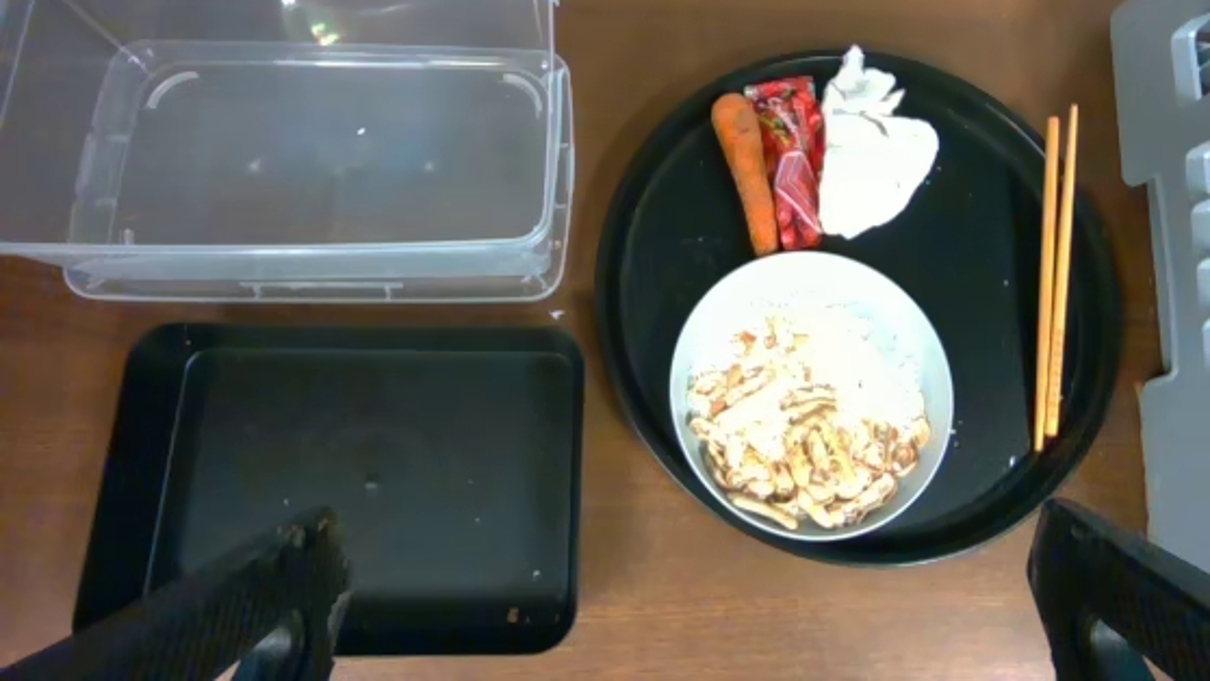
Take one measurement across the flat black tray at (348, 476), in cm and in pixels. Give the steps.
Actual size ~ 27.9 cm
Opposite edges: (100, 487), (579, 493)
Size in pixels = sqrt((579 - 100)**2 + (493 - 487)**2) = 479 px
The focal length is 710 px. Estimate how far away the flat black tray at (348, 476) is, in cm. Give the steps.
Distance from the camera = focal length * actual size / size in pixels = 710 * 27.9 / 479 = 41.4 cm
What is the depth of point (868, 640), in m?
0.45
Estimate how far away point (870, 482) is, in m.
0.46
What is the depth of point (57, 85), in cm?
45.8
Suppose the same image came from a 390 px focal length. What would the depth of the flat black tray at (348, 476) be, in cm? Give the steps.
Distance from the camera = focal length * actual size / size in pixels = 390 * 27.9 / 479 = 22.7 cm
